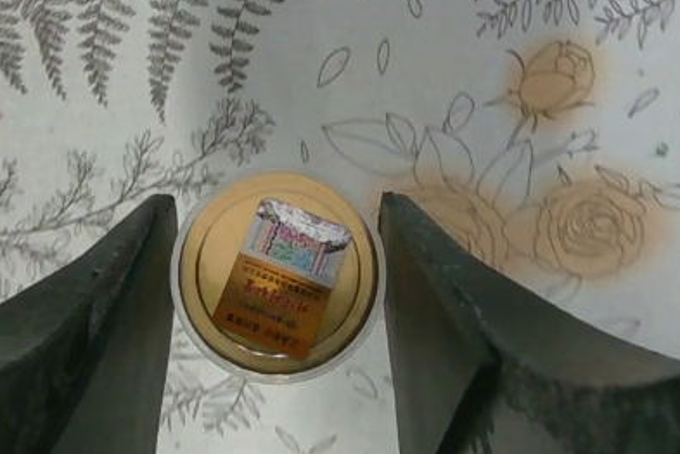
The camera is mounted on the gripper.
* **the round gold bottle cap real width:** 38 millimetres
